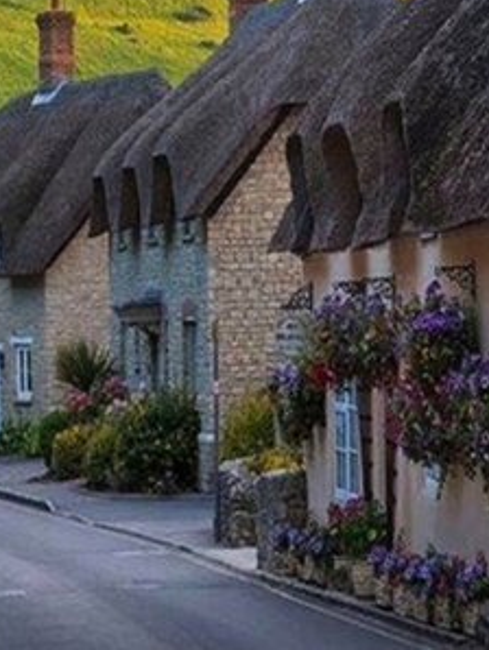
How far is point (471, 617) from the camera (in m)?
21.62
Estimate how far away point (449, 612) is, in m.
22.27
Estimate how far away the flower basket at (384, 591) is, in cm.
2467.2
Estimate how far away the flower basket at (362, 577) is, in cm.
2571.9
